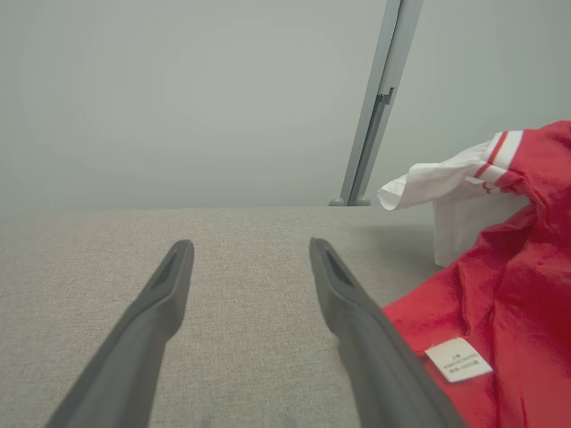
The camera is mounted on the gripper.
distance from camera to the grey post near (375,101) (centimeters): 67
the point at (383,286) depth estimate (centimeters): 28
more remote of the point at (376,279) and the point at (241,63): point at (241,63)
farther from camera (the point at (13,305) vs the point at (358,314)): point at (13,305)
the point at (27,399) camera depth (centimeters): 15
line length the point at (359,310) to the grey post near (375,101) (centimeters): 68
range the point at (241,63) to the point at (27,399) (centimeters): 57
the point at (359,310) depth value (centimeters): 7
